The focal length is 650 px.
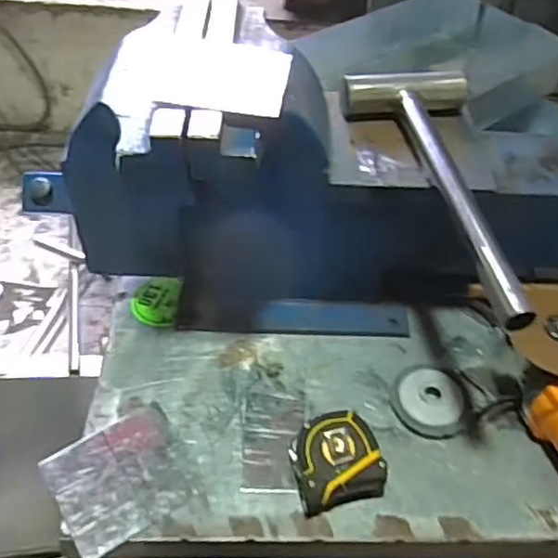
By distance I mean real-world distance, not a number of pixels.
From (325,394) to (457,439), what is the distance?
12.8 cm

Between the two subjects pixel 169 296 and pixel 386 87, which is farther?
pixel 169 296

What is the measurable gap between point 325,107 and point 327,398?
0.928 feet

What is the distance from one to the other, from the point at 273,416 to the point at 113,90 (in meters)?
0.323

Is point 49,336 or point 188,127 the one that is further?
point 49,336

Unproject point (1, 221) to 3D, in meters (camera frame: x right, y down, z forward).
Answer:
(-0.645, -0.137, 1.536)

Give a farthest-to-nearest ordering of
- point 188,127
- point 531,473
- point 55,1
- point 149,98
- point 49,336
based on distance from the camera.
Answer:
point 55,1
point 49,336
point 531,473
point 149,98
point 188,127

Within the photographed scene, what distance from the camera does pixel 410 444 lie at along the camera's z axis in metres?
0.600

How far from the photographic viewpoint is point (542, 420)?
578 mm

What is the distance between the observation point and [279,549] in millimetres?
536

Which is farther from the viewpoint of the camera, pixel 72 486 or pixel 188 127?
pixel 72 486

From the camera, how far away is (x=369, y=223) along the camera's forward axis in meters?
0.699

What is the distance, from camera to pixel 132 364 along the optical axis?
0.644 m

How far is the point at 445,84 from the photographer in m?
0.611

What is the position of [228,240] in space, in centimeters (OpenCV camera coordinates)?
(-4.9, -3.9, 64.7)

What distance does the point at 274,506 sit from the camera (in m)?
0.557

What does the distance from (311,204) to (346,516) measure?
0.290 metres

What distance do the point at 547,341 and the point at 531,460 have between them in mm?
111

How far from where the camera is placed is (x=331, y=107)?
2.063 feet

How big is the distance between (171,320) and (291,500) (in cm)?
22.4

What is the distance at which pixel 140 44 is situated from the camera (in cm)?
57.8

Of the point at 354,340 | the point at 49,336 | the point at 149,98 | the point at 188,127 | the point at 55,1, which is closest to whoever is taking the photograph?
the point at 188,127

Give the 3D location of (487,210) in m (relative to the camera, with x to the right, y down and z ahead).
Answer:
(0.211, -0.069, 0.643)
